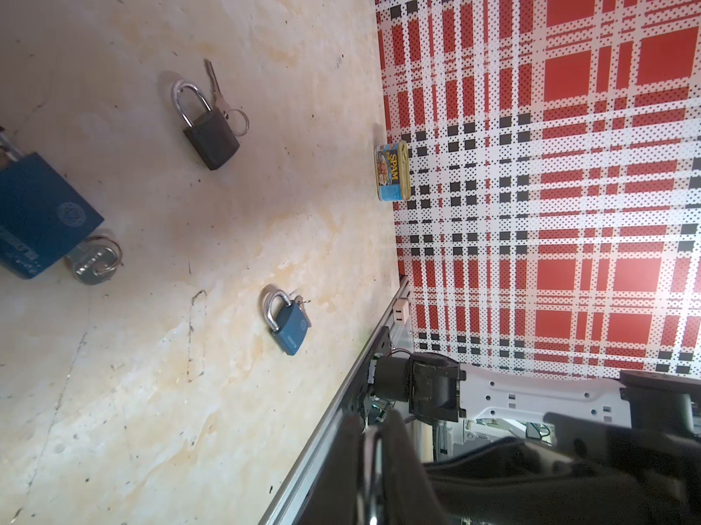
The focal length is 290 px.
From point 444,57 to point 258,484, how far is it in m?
0.698

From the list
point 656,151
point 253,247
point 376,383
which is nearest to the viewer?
point 253,247

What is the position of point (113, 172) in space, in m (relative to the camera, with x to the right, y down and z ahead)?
(-0.126, -0.045, 0.167)

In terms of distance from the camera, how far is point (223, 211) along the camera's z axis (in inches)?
9.16

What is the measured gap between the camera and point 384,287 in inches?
23.20

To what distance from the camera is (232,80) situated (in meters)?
0.240

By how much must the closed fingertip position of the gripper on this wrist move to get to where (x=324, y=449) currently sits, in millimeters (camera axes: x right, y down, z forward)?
(-36, 164, 272)

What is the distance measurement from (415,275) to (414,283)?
21mm

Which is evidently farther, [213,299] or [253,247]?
[253,247]

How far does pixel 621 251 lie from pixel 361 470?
0.729 meters

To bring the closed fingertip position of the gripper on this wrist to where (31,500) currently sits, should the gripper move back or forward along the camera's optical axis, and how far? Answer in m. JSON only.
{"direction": "forward", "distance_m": 0.046}

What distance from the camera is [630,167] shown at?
0.510 m

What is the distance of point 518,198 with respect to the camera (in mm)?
600

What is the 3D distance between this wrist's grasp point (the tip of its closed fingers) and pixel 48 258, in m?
0.148

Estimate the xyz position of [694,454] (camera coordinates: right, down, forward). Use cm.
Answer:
(11.5, 6.0, 9.1)

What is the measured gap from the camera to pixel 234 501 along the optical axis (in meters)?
0.242

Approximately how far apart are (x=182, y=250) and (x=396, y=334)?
502 mm

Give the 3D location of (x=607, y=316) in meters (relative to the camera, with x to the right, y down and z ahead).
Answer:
(0.554, 0.109, 0.602)

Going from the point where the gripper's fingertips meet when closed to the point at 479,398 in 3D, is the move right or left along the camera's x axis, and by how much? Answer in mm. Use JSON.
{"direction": "right", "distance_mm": 167}

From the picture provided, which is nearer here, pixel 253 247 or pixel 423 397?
pixel 253 247

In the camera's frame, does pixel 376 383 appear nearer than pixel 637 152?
Yes

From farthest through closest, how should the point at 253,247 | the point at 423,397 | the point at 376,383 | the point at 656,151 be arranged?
the point at 656,151, the point at 376,383, the point at 423,397, the point at 253,247

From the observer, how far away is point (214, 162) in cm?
21.3

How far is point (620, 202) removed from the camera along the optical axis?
532 mm

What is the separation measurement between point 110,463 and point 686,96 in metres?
0.828

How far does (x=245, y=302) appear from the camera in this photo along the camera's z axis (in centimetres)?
25.2

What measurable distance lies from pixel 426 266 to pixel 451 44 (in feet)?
1.448
